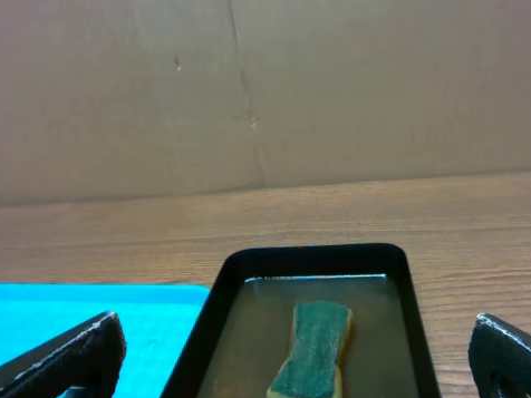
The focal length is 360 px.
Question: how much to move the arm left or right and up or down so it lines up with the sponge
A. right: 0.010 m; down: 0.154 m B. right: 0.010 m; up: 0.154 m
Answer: A.

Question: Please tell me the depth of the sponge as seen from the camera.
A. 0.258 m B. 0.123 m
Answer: A.

